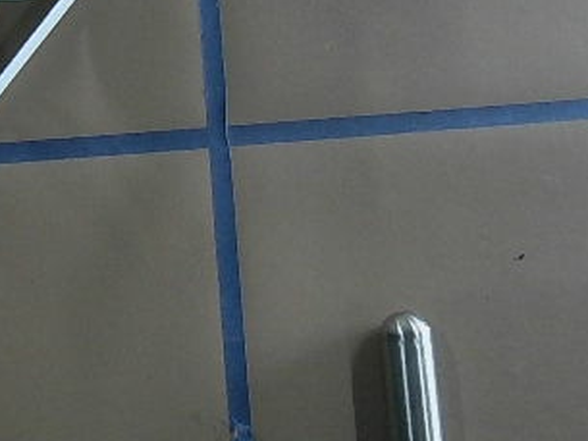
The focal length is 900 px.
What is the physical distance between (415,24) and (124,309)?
0.191 m

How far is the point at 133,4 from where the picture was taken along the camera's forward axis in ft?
1.363

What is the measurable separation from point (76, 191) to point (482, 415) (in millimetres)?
212

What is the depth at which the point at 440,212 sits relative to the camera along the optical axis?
42.3cm

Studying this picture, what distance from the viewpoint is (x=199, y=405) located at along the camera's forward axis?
1.351 ft

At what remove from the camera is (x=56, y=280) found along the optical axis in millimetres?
409

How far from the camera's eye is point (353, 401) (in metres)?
0.417

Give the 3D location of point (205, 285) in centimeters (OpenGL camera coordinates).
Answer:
(-4.1, -3.0, -41.4)

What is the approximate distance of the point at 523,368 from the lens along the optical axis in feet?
1.388

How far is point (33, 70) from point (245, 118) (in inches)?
4.01

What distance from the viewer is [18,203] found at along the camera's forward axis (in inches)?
16.09

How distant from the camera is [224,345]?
16.28 inches

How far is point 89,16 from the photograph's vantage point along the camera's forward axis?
1.358 feet

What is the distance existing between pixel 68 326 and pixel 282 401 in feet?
0.336

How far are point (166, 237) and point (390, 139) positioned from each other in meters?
0.114

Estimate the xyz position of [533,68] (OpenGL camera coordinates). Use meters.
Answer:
(0.114, 0.073, -0.428)

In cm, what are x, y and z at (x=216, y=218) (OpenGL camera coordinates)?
(-3.6, 0.1, -41.5)

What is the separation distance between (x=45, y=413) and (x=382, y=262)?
16.6 centimetres
